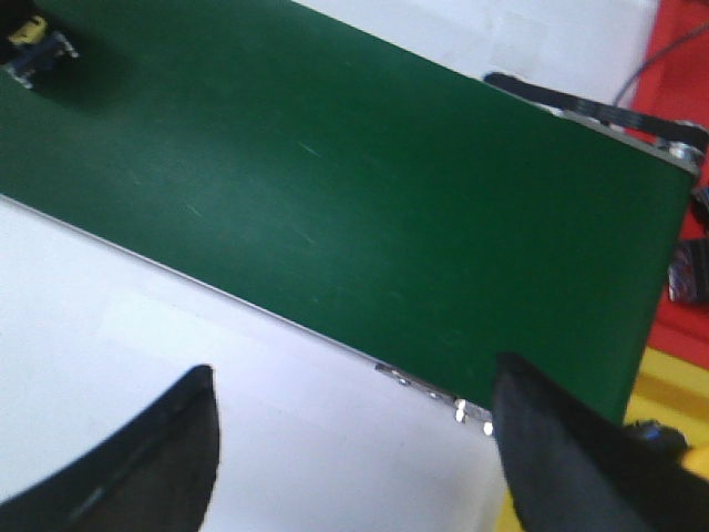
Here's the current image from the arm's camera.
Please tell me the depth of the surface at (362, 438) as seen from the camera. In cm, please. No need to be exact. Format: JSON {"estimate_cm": 31}
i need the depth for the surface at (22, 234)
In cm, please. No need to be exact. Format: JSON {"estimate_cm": 32}
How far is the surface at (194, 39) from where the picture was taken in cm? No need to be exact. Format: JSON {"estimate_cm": 27}
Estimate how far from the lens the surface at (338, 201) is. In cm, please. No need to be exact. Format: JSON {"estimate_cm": 26}
